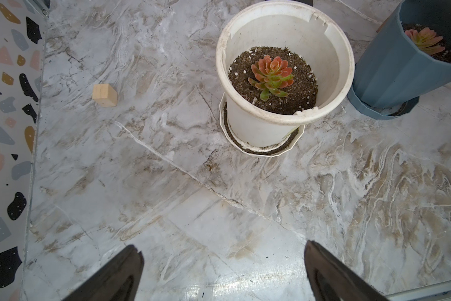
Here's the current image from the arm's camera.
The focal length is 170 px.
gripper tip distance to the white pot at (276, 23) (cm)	27.2
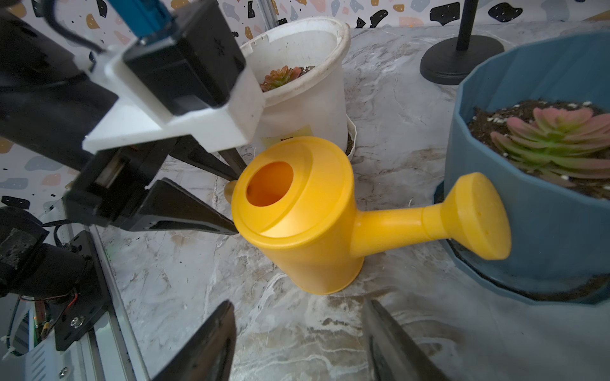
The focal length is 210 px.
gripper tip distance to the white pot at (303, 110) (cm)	17.5
